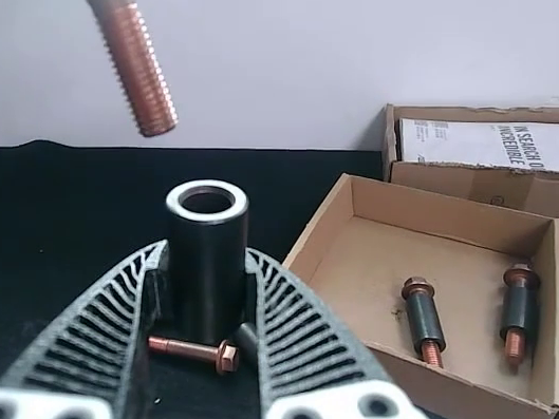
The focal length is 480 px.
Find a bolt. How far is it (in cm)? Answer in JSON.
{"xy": [417, 293], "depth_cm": 31.0}
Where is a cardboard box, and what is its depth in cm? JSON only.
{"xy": [375, 233], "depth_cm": 38.4}
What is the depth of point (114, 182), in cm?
49.6
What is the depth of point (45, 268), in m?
0.393
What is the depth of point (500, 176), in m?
0.360
